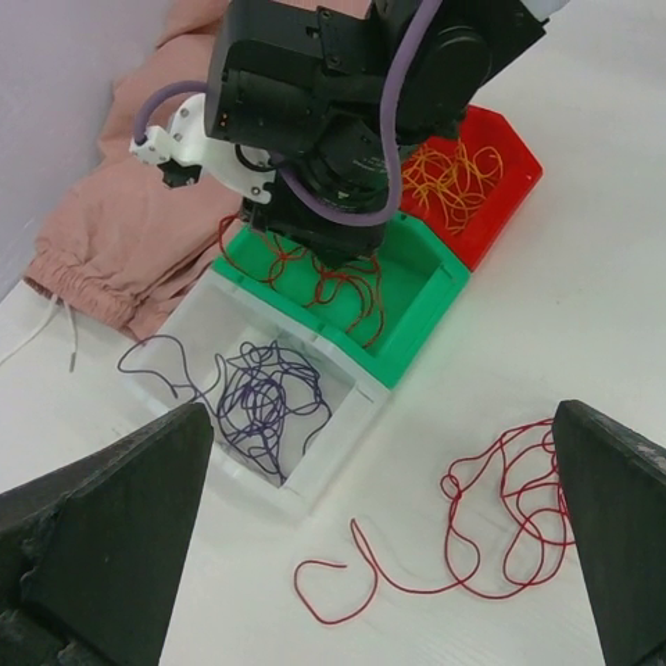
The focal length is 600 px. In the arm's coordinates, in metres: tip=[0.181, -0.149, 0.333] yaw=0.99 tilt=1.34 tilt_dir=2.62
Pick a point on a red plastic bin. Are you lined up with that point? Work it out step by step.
Red plastic bin: pixel (487, 131)
Going straight down, the gripper lands at: (498, 549)
Gap right in the image ≈ 0.025 m
Gap up in the image ≈ 0.342 m
Image right, in the arm's axes = (cos(yaw), sin(yaw)) = (cos(0.99), sin(0.99)) = (0.549, 0.836)
Image up, in the arm's axes = (-sin(yaw), cos(yaw)) = (-0.836, 0.549)
Move = gap right · image right + gap up · image up = 0.025 · (0.549, 0.836) + 0.342 · (-0.836, 0.549) = (-0.272, 0.209) m
New position = tip + move = (0.181, -0.149) + (-0.272, 0.209) = (-0.091, 0.060) m
Distance to move = √((-0.272)² + 0.209²) = 0.343 m
Lined up (within 0.02 m)? 0.343 ≥ 0.02, so no
